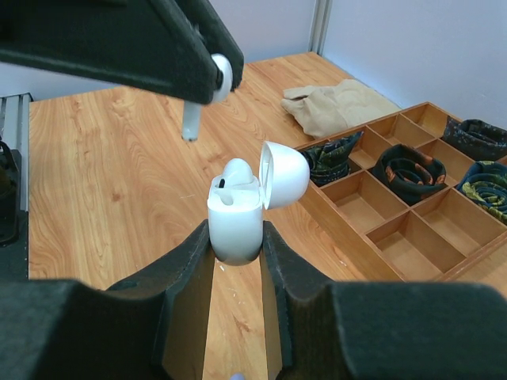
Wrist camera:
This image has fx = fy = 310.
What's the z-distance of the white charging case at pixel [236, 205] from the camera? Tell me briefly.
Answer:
Roughly 4 inches from the viewpoint.
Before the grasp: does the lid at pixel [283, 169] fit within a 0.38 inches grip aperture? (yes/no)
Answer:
No
